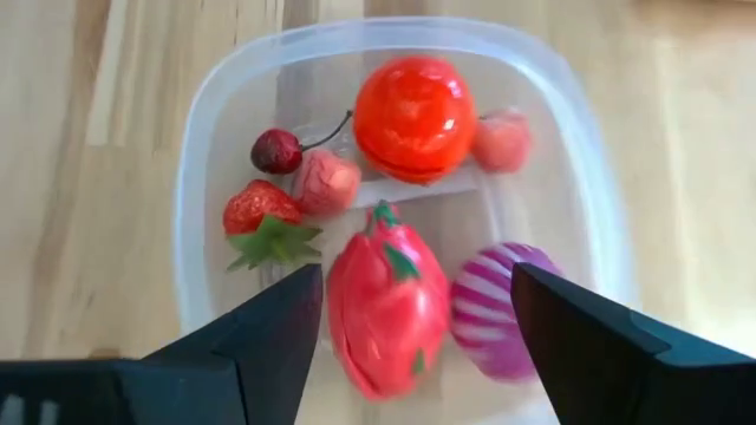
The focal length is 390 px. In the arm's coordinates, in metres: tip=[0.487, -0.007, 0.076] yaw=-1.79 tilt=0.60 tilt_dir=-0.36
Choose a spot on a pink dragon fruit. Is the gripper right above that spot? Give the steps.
Pink dragon fruit: at (386, 299)
Where the gripper would land: (410, 284)
Gap right in the image: about -0.007 m
Gap up in the image: about -0.005 m
Image right, in the arm's axes = (cos(yaw), sin(yaw)) = (cos(-1.79), sin(-1.79)) = (-0.217, -0.976)
Image up, in the arm's axes = (-sin(yaw), cos(yaw)) = (0.976, -0.217)
Move = gap right * image right + gap up * image up = -0.007 * (-0.217, -0.976) + (-0.005) * (0.976, -0.217) = (-0.003, 0.008) m
Target = tip + move = (0.487, -0.007) + (-0.003, 0.008) = (0.484, 0.001) m
Distance to move = sqrt((-0.003)^2 + 0.008^2) = 0.009 m
Lined up (within 0.02 m)? 0.009 < 0.02, so yes
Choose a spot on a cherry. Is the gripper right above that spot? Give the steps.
Cherry: at (280, 150)
Where the gripper would land: (410, 284)
Gap right in the image: about -0.051 m
Gap up in the image: about 0.059 m
Image right, in the arm's axes = (cos(yaw), sin(yaw)) = (cos(-1.79), sin(-1.79)) = (-0.217, -0.976)
Image up, in the arm's axes = (-sin(yaw), cos(yaw)) = (0.976, -0.217)
Move = gap right * image right + gap up * image up = -0.051 * (-0.217, -0.976) + 0.059 * (0.976, -0.217) = (0.069, 0.037) m
Target = tip + move = (0.487, -0.007) + (0.069, 0.037) = (0.556, 0.030) m
Distance to move = sqrt(0.069^2 + 0.037^2) = 0.078 m
Lined up (within 0.02 m)? 0.078 >= 0.02, so no
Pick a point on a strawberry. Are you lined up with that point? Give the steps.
Strawberry: at (262, 215)
Where the gripper would land: (410, 284)
Gap right in the image: about -0.056 m
Gap up in the image: about 0.029 m
Image right, in the arm's axes = (cos(yaw), sin(yaw)) = (cos(-1.79), sin(-1.79)) = (-0.217, -0.976)
Image up, in the arm's axes = (-sin(yaw), cos(yaw)) = (0.976, -0.217)
Move = gap right * image right + gap up * image up = -0.056 * (-0.217, -0.976) + 0.029 * (0.976, -0.217) = (0.040, 0.048) m
Target = tip + move = (0.487, -0.007) + (0.040, 0.048) = (0.527, 0.041) m
Distance to move = sqrt(0.040^2 + 0.048^2) = 0.062 m
Lined up (within 0.02 m)? 0.062 >= 0.02, so no
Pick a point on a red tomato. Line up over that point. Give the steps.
Red tomato: at (415, 100)
Where the gripper would land: (410, 284)
Gap right in the image: about 0.005 m
Gap up in the image: about 0.072 m
Image right, in the arm's axes = (cos(yaw), sin(yaw)) = (cos(-1.79), sin(-1.79)) = (-0.217, -0.976)
Image up, in the arm's axes = (-sin(yaw), cos(yaw)) = (0.976, -0.217)
Move = gap right * image right + gap up * image up = 0.005 * (-0.217, -0.976) + 0.072 * (0.976, -0.217) = (0.069, -0.021) m
Target = tip + move = (0.487, -0.007) + (0.069, -0.021) = (0.556, -0.028) m
Distance to move = sqrt(0.069^2 + (-0.021)^2) = 0.072 m
Lined up before moving (within 0.02 m)? 0.072 >= 0.02, so no
